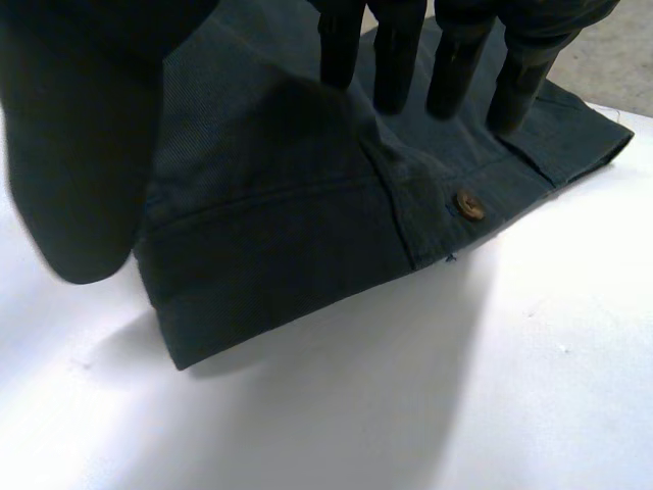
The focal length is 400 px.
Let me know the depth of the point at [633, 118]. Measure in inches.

Roughly 22.5in.

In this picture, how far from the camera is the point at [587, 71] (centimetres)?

Roughly 60.2cm.

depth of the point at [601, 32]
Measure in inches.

Roughly 22.7in.

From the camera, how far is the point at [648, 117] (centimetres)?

Roughly 58.1cm.

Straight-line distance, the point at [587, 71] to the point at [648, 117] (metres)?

Roughly 0.109m.

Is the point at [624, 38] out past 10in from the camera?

Yes.

